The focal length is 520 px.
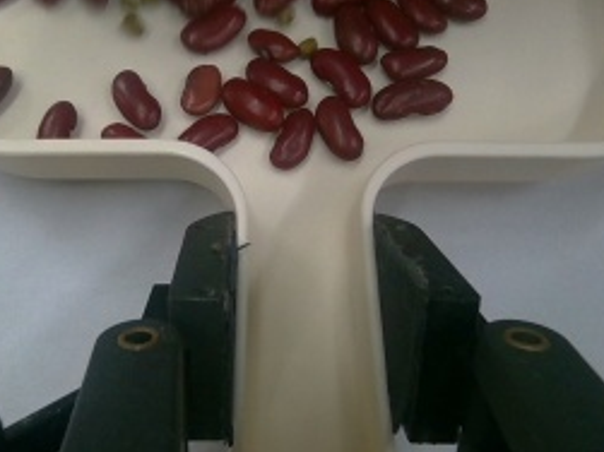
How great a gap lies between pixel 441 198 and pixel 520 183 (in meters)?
0.02

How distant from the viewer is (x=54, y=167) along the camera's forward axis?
9.3cm

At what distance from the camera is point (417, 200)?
0.380 feet

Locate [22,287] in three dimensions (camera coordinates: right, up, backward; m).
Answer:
(-0.063, -0.014, -0.110)

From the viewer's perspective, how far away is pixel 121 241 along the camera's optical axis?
0.12 metres

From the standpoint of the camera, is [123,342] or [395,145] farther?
[395,145]

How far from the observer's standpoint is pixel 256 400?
9.0cm

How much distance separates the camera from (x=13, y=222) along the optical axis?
11.4 cm

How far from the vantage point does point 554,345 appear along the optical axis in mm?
70

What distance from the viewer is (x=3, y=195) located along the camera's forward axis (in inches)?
4.54

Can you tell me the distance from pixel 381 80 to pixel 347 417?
0.07m

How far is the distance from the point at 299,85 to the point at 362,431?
71 mm

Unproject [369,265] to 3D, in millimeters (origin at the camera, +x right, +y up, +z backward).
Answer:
(11, -7, -89)

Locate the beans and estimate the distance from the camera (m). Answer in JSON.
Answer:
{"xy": [277, 75], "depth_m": 0.113}

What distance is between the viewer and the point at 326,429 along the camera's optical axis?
9.0 cm

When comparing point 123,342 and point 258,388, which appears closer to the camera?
point 123,342

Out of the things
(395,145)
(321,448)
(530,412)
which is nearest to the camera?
(530,412)

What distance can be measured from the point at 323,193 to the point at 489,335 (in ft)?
0.15
